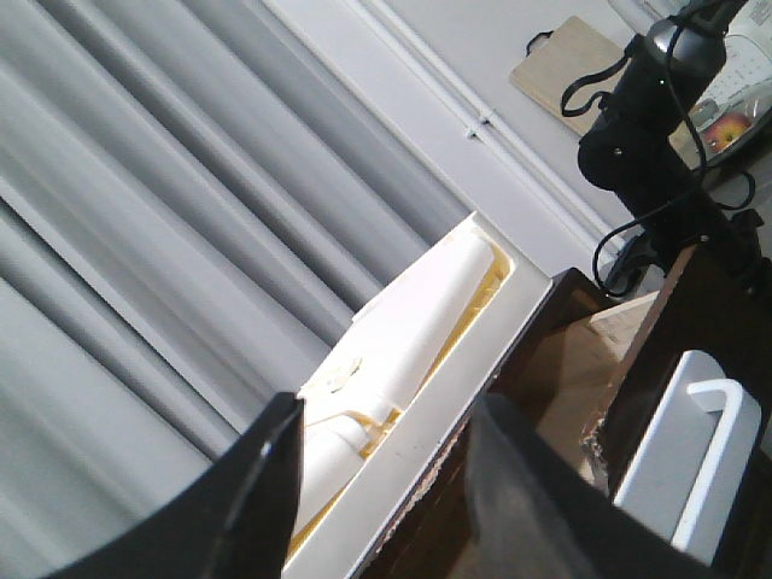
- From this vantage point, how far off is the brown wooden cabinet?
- 423 mm.
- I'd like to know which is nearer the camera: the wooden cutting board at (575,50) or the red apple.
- The red apple, I think.
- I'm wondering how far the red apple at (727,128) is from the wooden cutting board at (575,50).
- Roughly 470 mm in a straight line.
